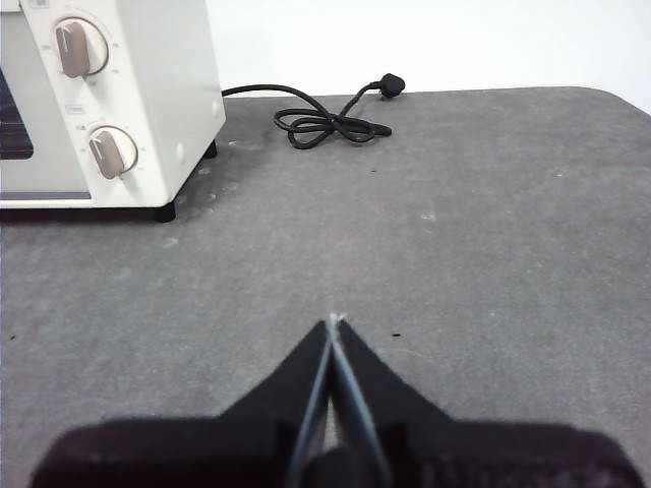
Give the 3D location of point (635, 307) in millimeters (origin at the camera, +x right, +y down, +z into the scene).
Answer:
(203, 44, 310)

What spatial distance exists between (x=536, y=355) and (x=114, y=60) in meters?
0.338

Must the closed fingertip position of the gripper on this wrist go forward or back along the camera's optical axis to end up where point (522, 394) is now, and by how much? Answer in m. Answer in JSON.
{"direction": "forward", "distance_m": 0.121}

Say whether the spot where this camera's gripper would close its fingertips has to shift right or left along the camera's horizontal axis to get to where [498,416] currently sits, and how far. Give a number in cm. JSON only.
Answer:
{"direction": "right", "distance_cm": 8.7}

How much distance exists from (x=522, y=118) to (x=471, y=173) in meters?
0.194

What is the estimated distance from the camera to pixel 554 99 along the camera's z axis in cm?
68.4

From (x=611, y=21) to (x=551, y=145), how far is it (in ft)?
0.929

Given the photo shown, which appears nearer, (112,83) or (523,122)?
(112,83)

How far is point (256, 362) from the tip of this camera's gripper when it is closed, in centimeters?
15.8

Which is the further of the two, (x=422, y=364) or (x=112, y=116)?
(x=112, y=116)

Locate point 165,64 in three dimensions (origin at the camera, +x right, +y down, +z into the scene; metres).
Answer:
(-0.137, -0.145, 0.374)

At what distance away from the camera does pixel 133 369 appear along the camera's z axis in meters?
0.276

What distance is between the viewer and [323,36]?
0.693 meters

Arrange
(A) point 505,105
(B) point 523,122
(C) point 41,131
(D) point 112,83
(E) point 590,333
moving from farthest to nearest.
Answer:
(A) point 505,105
(B) point 523,122
(C) point 41,131
(D) point 112,83
(E) point 590,333

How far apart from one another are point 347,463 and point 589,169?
0.487 m

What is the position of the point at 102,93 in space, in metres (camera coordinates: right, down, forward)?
(-0.166, -0.107, 0.331)

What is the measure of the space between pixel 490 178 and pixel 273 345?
30.3 cm

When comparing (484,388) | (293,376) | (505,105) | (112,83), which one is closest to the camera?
(293,376)

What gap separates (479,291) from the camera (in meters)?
0.327

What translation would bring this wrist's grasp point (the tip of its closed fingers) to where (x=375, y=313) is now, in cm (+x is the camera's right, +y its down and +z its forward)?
(2.9, 2.3, 17.7)

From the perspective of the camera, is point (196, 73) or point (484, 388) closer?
point (484, 388)

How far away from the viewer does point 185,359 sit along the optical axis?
281mm

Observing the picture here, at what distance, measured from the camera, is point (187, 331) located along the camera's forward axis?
11.84 inches

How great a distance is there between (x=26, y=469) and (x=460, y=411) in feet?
0.724

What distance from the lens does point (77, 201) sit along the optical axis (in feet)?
1.264

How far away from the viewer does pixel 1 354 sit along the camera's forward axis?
28.7cm

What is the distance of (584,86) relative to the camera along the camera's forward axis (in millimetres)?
726
